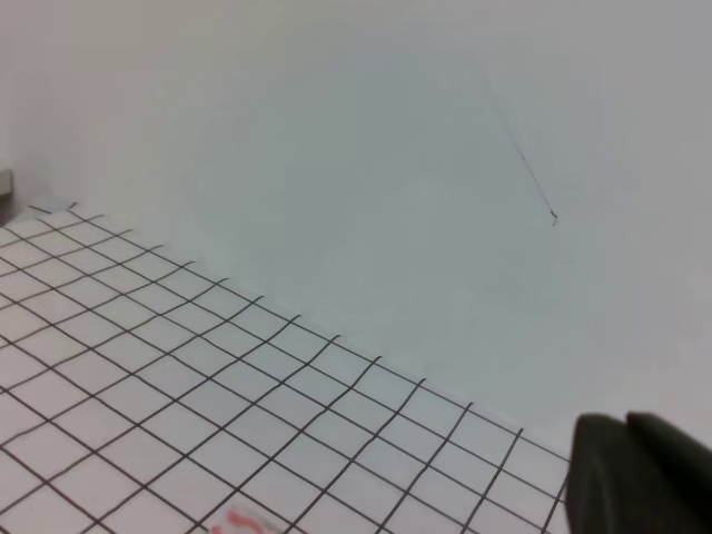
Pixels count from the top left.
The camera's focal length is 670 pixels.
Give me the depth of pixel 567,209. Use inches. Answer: 18.1
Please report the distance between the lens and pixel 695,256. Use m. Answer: 0.431
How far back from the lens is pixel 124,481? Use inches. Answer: 17.4
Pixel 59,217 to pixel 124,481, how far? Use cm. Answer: 36.9
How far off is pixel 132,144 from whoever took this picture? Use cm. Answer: 67.7
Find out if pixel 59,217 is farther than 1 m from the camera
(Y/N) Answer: N.
